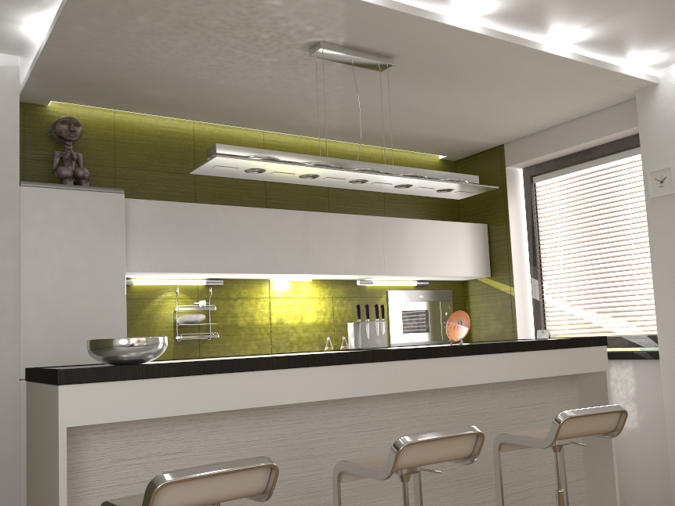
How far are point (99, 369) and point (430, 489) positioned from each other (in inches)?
69.7

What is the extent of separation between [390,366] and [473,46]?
1725 millimetres

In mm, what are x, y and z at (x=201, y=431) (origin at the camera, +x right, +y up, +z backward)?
(-551, -721, -2806)

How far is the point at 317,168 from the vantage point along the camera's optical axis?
3241 mm

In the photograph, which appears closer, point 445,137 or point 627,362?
point 627,362

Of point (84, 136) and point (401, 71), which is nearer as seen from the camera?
point (401, 71)

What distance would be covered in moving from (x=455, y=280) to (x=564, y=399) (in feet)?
6.13

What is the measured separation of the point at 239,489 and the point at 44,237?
220cm

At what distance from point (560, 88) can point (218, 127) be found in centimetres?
226

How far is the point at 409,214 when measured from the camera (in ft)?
18.5

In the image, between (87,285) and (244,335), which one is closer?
(87,285)

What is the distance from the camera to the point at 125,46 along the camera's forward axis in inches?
136

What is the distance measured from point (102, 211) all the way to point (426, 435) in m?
2.34

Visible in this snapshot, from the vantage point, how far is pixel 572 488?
3927 millimetres

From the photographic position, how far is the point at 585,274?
16.6 feet

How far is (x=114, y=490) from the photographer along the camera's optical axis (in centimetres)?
260

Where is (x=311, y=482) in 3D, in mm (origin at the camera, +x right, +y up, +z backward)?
(-114, -1014, -3043)

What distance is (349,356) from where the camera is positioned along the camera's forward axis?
2984mm

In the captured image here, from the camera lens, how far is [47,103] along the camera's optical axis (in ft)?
13.8

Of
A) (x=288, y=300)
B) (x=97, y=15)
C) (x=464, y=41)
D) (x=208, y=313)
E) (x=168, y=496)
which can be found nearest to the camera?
(x=168, y=496)

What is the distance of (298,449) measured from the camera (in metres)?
3.03

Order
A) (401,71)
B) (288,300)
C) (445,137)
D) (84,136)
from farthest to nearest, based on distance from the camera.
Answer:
(445,137)
(288,300)
(84,136)
(401,71)

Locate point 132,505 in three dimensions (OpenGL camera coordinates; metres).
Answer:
(-0.59, -0.73, -2.00)
